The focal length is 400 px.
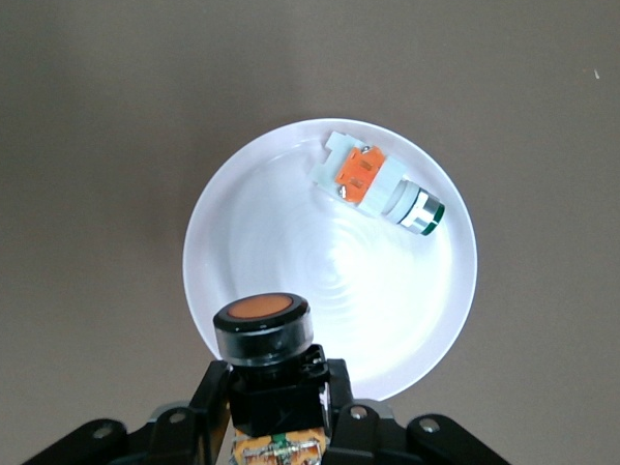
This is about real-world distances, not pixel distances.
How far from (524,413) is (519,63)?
0.780 ft

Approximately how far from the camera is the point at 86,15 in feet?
0.825

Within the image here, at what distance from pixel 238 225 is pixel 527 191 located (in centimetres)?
19.3

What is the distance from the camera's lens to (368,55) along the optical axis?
0.259m

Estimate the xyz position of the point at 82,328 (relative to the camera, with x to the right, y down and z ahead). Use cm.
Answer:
(-15.3, 6.5, 26.5)

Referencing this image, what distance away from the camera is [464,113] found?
0.864 ft

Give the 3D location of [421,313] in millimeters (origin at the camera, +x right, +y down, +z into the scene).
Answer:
(74, 53, 265)

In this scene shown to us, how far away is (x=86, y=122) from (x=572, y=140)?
320mm

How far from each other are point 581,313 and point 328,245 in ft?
0.592

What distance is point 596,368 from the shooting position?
0.278 metres

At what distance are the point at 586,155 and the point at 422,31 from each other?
5.38 inches

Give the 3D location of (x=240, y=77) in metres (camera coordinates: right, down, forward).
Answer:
(-0.045, -0.100, 0.257)

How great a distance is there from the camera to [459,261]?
0.258 meters

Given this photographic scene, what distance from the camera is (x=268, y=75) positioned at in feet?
0.846

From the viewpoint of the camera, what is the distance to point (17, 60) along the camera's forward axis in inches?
9.92

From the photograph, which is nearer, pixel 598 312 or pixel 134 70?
pixel 134 70

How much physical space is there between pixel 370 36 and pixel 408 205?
0.114m

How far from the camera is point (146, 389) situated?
10.60 inches

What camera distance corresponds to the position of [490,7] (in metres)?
0.259
